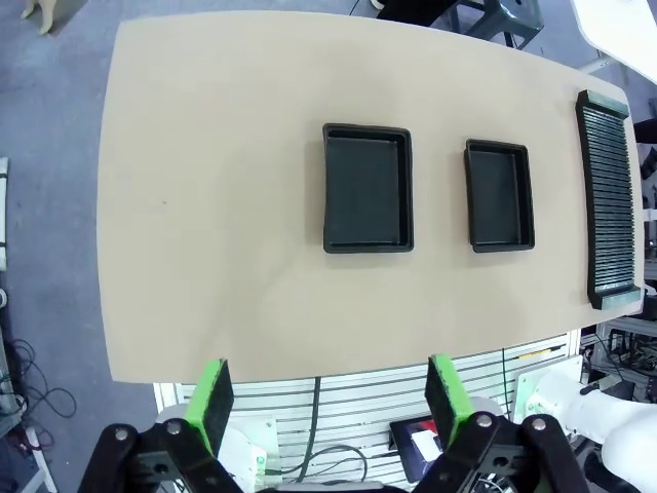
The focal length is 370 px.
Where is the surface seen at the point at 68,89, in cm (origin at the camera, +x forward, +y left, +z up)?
(119.1, 111.4, 68.9)

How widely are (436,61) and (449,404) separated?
0.634 meters

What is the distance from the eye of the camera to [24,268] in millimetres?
1203

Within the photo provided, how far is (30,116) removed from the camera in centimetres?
116.0

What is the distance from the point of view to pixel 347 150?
554 mm

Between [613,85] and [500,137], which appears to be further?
[613,85]

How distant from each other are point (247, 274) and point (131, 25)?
0.470 m

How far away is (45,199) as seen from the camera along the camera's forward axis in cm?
121.1

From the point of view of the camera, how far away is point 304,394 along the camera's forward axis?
688mm

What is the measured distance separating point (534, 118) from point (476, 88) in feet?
0.477

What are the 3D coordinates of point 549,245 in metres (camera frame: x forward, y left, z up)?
(0.641, -0.436, 0.010)

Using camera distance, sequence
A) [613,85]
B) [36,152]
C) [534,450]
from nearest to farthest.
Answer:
[534,450] < [613,85] < [36,152]

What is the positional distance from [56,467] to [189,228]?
1.760 metres

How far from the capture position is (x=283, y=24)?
528 mm

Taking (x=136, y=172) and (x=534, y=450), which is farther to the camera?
(x=136, y=172)

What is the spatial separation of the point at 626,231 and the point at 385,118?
0.643m

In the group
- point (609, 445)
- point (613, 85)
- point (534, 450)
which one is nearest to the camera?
point (534, 450)

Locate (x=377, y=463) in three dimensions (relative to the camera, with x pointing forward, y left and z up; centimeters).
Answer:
(73.4, -10.9, -47.8)

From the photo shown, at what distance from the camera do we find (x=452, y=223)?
1.955 ft

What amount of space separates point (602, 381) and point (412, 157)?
2.104 meters

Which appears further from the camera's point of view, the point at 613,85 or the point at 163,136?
the point at 613,85

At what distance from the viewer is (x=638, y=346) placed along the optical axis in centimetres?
151.8

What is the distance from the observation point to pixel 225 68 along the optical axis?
0.514 meters
